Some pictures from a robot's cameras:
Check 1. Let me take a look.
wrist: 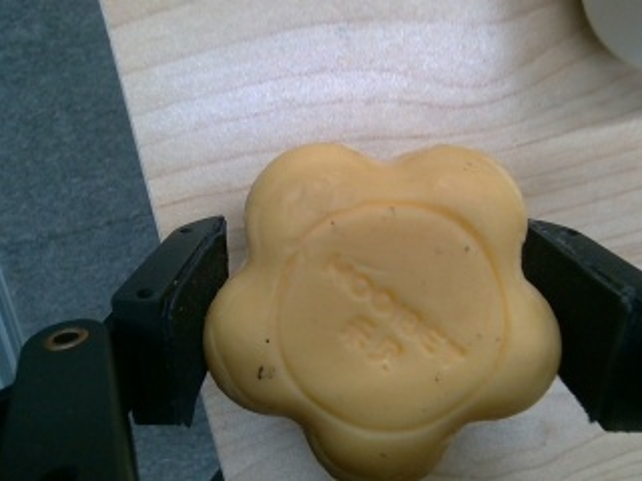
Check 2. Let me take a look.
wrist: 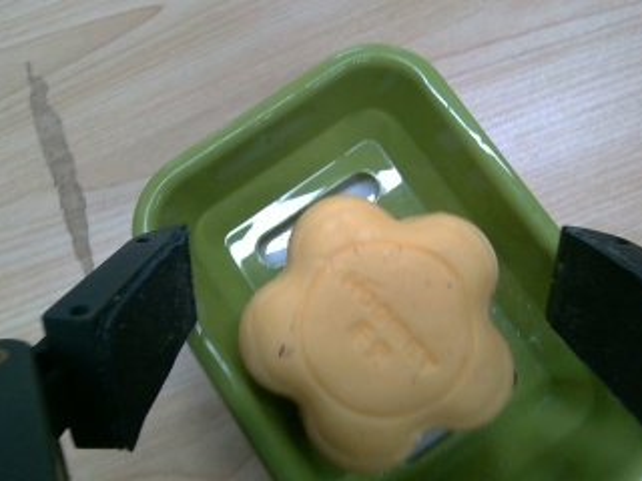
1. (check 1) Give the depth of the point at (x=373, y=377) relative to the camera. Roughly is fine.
I'd say 6 centimeters.
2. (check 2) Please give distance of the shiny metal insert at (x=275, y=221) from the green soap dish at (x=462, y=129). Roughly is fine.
Estimated: 6 centimeters.
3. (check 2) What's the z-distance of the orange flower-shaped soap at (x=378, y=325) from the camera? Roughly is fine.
About 10 centimeters from the camera.
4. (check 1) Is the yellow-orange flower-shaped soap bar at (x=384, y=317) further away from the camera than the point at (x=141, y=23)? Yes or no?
no
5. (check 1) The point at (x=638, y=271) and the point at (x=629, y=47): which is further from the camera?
The point at (x=629, y=47) is more distant.
